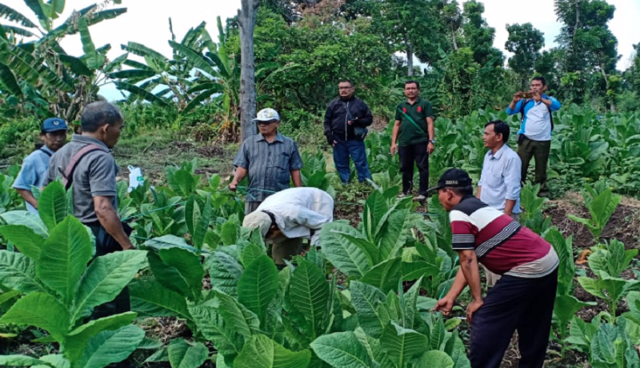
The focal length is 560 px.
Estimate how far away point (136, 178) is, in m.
6.832
